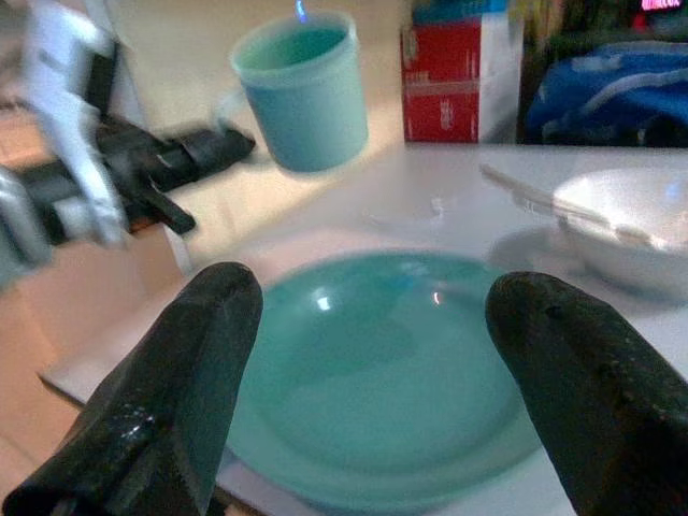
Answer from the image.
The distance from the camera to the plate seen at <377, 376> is 11.1 inches.
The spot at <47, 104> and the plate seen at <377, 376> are 9.1 inches apart.
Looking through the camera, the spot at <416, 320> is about 12.8 inches away.
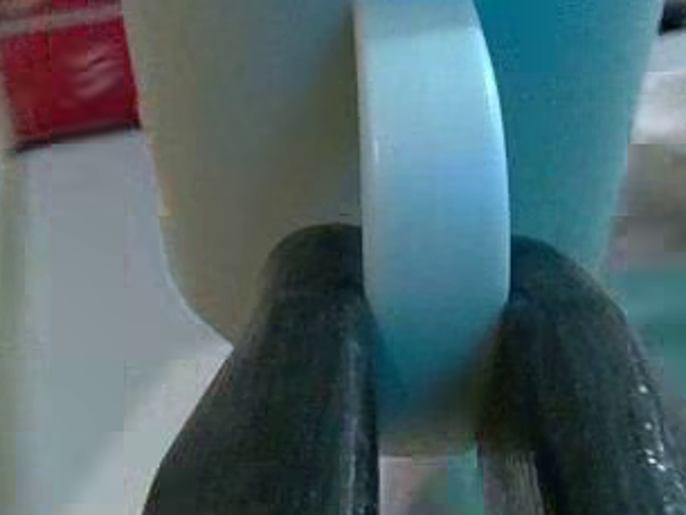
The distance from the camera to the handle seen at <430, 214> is 3.1 inches.
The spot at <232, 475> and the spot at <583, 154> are 2.9 inches apart.
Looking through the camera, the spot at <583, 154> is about 4.7 inches away.
